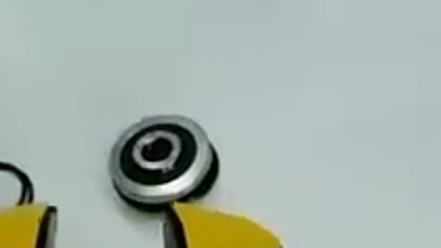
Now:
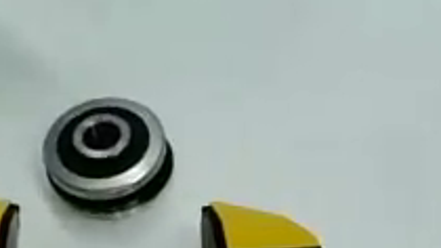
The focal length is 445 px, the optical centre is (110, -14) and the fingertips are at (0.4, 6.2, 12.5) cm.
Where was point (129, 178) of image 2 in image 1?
[183, 182]
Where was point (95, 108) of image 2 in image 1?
[148, 126]
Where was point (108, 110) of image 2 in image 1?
[159, 127]
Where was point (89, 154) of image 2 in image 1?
[148, 166]
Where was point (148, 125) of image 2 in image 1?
[194, 134]
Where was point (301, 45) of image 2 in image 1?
[308, 36]
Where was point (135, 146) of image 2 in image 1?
[186, 154]
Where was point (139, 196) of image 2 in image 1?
[194, 196]
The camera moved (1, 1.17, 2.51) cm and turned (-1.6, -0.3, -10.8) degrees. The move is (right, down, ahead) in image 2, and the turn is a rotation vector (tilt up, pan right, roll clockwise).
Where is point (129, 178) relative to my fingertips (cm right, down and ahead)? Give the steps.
Match in image 1: (183, 182)
Lens distortion: too large to triangulate
Depth by eye ≈ 13.0 cm
Right of the camera ≈ 0.6 cm
Down from the camera ≈ 6.0 cm
From the fingertips = (right, down, depth) − fingertips = (0.6, 6.0, 13.0) − (0.4, 6.2, 12.5) = (0.2, -0.2, 0.5) cm
Between the fingers? yes
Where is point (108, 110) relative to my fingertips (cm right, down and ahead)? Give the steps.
Match in image 1: (159, 127)
Lens distortion: too large to triangulate
Depth by eye ≈ 15.4 cm
Right of the camera = (x − centre x) × depth ÷ focal length = (108 − 110) × 15.4 ÷ 445 = -0.1 cm
Down from the camera = (y − centre y) × depth ÷ focal length = (110 − (-14)) × 15.4 ÷ 445 = 4.3 cm
From the fingertips = (right, down, depth) − fingertips = (-0.1, 4.3, 15.4) − (0.4, 6.2, 12.5) = (-0.5, -1.9, 2.9) cm
Between the fingers? no
